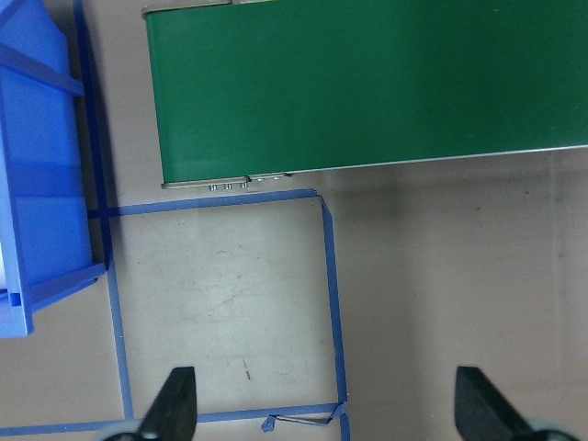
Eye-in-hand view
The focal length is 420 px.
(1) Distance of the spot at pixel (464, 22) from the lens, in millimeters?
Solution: 373
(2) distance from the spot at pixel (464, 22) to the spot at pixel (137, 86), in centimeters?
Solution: 32.6
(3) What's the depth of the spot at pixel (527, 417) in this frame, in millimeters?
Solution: 468
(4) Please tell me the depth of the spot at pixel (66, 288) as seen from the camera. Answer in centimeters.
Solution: 38.8
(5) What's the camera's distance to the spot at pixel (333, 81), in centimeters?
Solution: 37.7
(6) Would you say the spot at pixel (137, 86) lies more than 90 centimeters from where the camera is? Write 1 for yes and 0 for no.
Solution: 0
